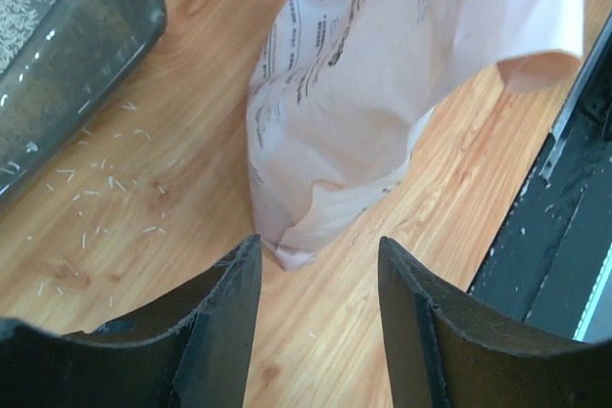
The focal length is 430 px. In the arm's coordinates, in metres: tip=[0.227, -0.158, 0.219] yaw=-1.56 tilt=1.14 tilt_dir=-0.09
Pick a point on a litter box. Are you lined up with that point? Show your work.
Litter box: pixel (100, 29)
Spot straight below the gripper: (262, 275)
Error right in the picture ≈ -0.116 m
Error up in the picture ≈ 0.141 m
Picture right, in the arm's axes = (cos(yaw), sin(yaw)) = (cos(-1.56), sin(-1.56)) = (0.011, -1.000)
Picture up, in the arm's axes = (-sin(yaw), cos(yaw)) = (1.000, 0.011)
Move = error right × picture right + error up × picture up = -0.116 × (0.011, -1.000) + 0.141 × (1.000, 0.011) = (0.140, 0.118) m
Goal = tip + move = (0.227, -0.158) + (0.140, 0.118) = (0.367, -0.040) m
Distance to move = √(0.140² + 0.118²) = 0.183 m
Lined up (within 0.02 m)? 0.183 ≥ 0.02, so no
